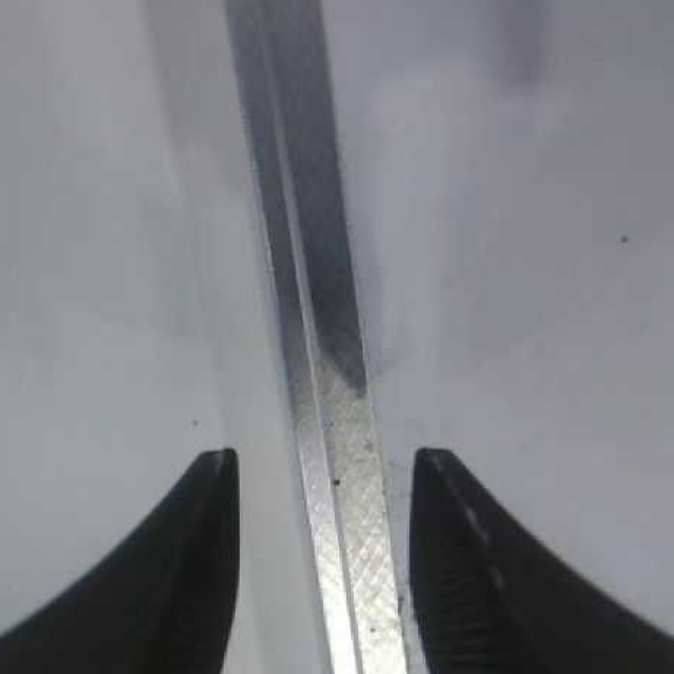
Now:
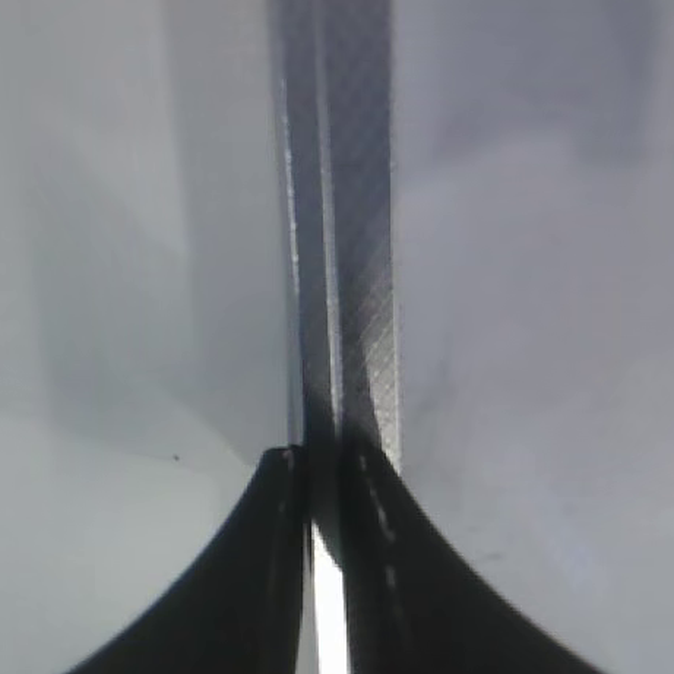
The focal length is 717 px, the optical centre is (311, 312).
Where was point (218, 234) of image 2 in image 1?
[215, 234]
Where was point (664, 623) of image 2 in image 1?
[629, 556]
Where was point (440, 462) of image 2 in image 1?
[412, 415]
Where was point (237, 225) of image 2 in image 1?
[229, 226]
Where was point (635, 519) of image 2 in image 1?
[589, 460]
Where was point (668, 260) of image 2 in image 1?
[588, 233]
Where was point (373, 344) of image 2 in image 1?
[347, 317]
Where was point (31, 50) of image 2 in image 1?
[64, 102]
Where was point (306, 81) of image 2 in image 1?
[275, 108]
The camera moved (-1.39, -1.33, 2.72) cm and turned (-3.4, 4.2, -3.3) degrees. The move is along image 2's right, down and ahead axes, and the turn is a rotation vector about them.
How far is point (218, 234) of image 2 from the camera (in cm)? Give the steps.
In image 1: (215, 234)
Lens distortion: small
Without the rotation = (215, 234) rotated by (3.4, -4.2, 3.3) degrees = (166, 182)
Disparity in x = 166 − 218 = -52 px
Pixels from centre = 166 − 311 = -145 px
Depth = (focal length × move right − pixels from centre × move ahead) / disparity = (717 × (-1.39) − (-145) × 2.72) / (-52) = (-996.63 − (-394.4)) / (-52) = -602.23 / (-52) = 11.6 cm
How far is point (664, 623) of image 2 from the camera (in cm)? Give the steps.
In image 1: (629, 556)
Lens distortion: small
Without the rotation = (629, 556) rotated by (3.4, -4.2, 3.3) degrees = (550, 519)
Disparity in x = 550 − 664 = -114 px
Pixels from centre = 550 − 311 = 239 px
Depth = (focal length × move right − pixels from centre × move ahead) / disparity = (717 × (-1.39) − 239 × 2.72) / (-114) = (-996.63 − 650.08) / (-114) = -1646.71 / (-114) = 14.4 cm
